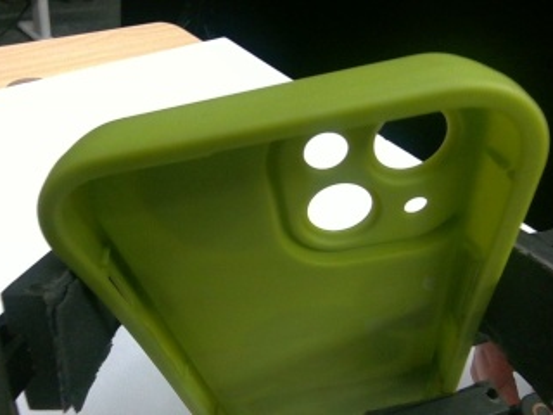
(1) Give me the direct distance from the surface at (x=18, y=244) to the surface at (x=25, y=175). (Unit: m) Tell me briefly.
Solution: Approximately 0.057m.
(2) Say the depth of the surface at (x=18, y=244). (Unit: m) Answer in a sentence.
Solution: The surface at (x=18, y=244) sits about 0.208m away.
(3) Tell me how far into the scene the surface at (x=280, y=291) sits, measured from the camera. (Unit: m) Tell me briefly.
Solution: About 0.086m from the camera.
